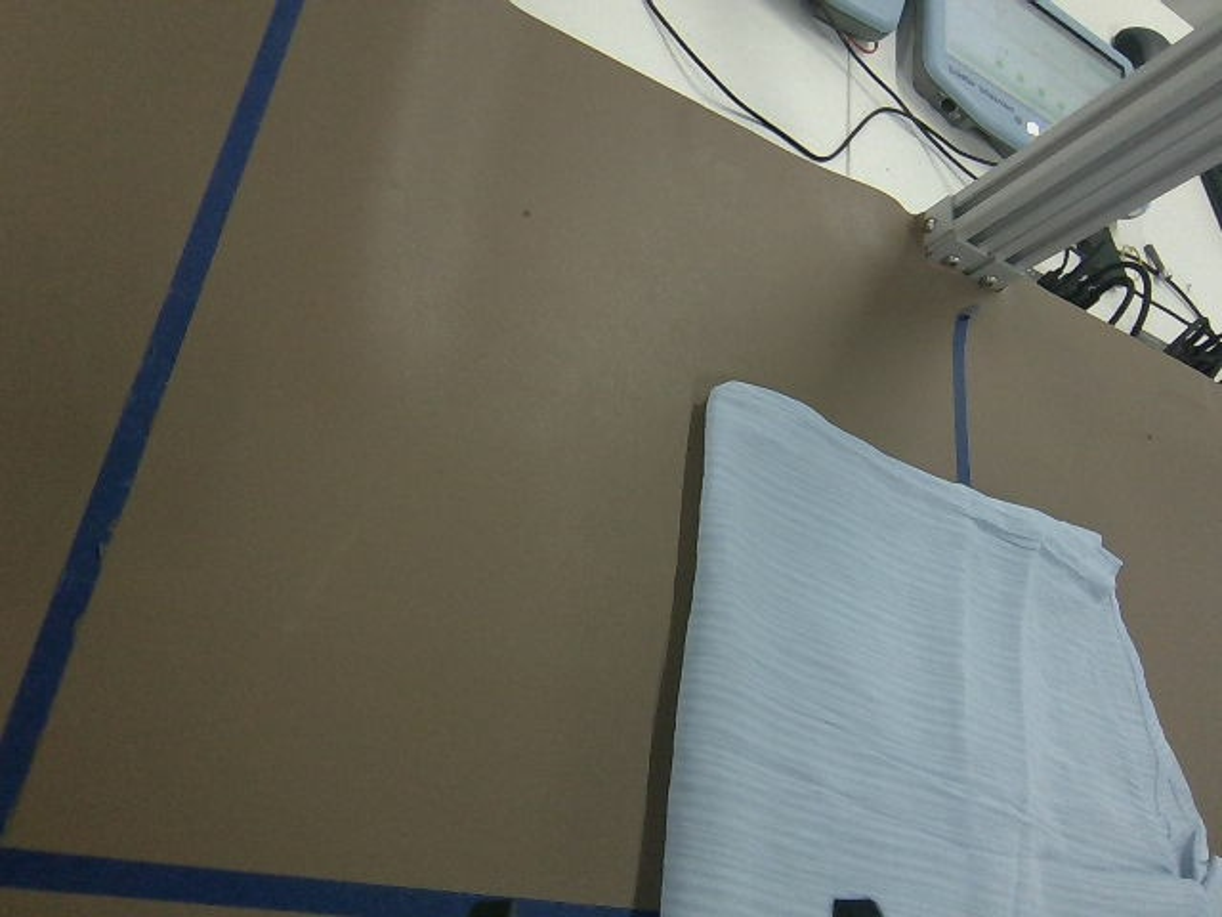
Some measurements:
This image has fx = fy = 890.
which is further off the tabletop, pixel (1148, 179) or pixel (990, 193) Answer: It's pixel (1148, 179).
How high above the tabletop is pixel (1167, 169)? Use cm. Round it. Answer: Its height is 13 cm.
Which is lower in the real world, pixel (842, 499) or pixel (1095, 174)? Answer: Pixel (842, 499) is lower.
